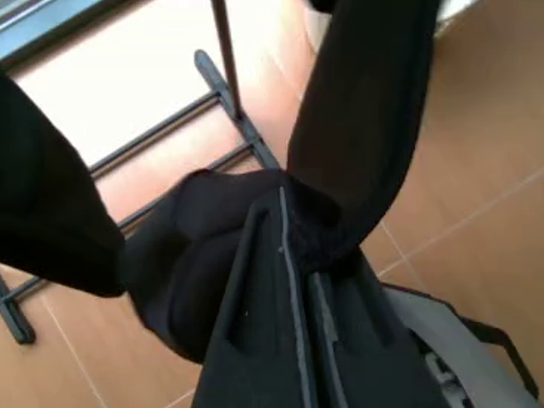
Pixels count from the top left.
the spot at pixel (97, 140) camera distance: 1.23 m.
depth of the spot at pixel (60, 401): 1.11 m.
camera range to the spot at pixel (85, 340): 1.14 m.
depth reading for the spot at pixel (486, 300): 1.13 m.
estimated depth of the spot at pixel (65, 114): 1.25 m.
distance from camera to the spot at pixel (483, 106): 1.24 m.
